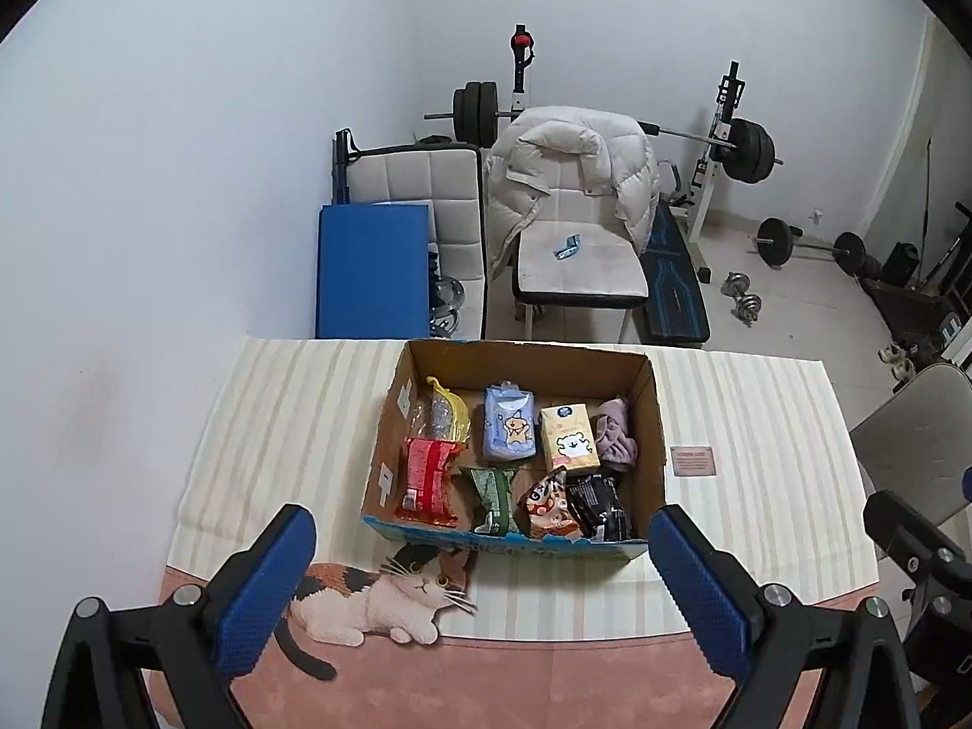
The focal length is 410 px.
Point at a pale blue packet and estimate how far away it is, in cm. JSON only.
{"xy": [508, 407], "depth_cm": 57.1}
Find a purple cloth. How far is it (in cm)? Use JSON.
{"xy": [616, 450], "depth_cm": 51.4}
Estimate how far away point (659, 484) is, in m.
0.438
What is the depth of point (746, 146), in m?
1.309
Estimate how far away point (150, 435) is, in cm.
46.6
